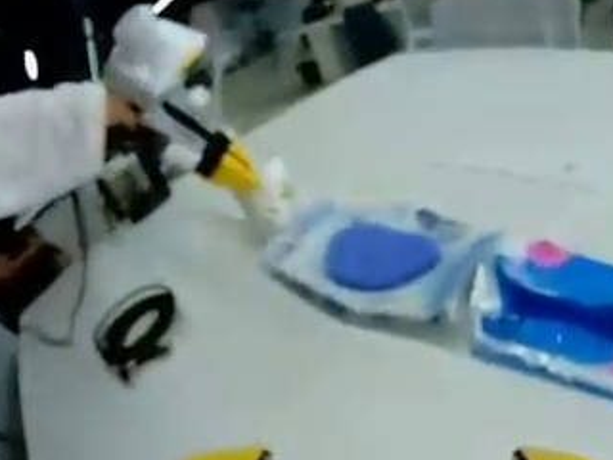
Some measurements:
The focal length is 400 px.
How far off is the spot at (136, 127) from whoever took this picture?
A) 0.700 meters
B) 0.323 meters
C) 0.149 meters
B
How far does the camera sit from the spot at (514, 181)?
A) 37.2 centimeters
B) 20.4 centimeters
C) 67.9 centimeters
A
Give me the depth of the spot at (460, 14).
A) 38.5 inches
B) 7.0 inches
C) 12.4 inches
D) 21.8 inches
A
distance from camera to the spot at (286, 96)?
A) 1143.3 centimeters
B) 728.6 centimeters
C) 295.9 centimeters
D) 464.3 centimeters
D
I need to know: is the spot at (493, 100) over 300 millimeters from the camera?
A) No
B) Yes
B
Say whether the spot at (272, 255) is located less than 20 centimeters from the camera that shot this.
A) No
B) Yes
A
